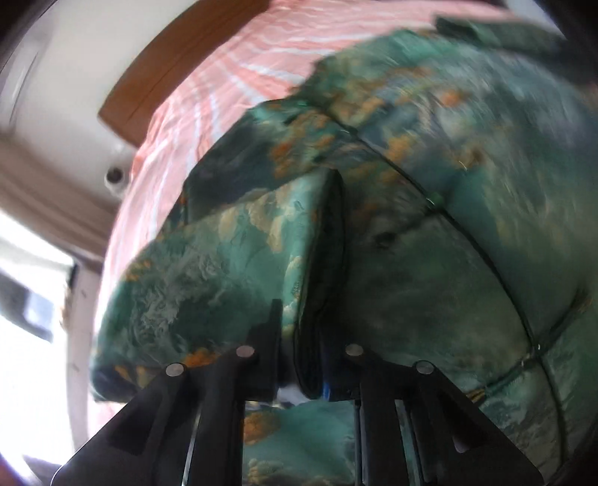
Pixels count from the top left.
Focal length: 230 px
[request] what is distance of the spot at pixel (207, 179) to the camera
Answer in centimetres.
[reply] Depth: 21.4 centimetres.
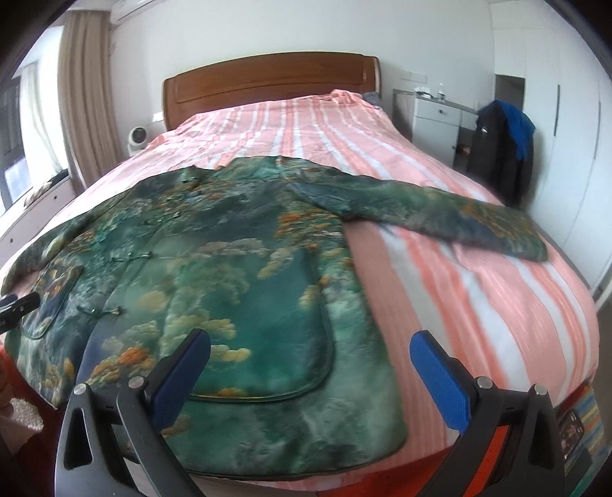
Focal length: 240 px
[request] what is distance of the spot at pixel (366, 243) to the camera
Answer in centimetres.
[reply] Depth: 29.1 centimetres.
